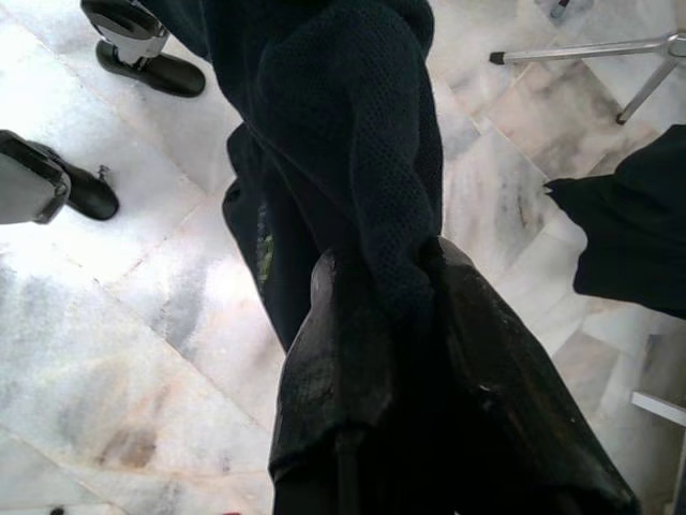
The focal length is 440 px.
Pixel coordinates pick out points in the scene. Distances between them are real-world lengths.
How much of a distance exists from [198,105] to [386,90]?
2.842ft

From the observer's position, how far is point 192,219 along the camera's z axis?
0.867m

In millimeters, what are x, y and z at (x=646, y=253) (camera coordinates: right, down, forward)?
(619, 0, 888)

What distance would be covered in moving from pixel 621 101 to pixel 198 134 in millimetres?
1054

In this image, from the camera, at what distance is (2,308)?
79.0 centimetres

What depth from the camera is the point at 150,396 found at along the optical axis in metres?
0.884

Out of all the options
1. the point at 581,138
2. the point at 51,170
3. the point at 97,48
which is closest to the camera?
the point at 51,170

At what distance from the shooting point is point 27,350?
0.809 meters

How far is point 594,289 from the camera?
0.987 metres

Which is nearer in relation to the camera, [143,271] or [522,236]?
[143,271]

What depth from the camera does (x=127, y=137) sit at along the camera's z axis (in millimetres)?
816

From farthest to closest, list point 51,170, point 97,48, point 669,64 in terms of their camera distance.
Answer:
point 669,64 → point 97,48 → point 51,170

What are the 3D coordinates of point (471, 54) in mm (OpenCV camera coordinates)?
(294, -461, 1003)

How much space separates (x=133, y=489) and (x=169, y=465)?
3.30 inches

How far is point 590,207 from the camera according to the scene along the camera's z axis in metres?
0.933

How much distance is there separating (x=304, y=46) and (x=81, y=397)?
969 millimetres

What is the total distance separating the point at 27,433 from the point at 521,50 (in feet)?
4.374

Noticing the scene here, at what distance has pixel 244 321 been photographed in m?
0.918

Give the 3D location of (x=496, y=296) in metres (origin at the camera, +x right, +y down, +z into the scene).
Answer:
(0.023, 0.006, 0.065)

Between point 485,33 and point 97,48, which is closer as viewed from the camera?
point 97,48

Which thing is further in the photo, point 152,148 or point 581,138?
point 581,138

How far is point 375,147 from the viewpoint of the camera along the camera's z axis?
0.072 meters

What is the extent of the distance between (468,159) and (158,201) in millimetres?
693
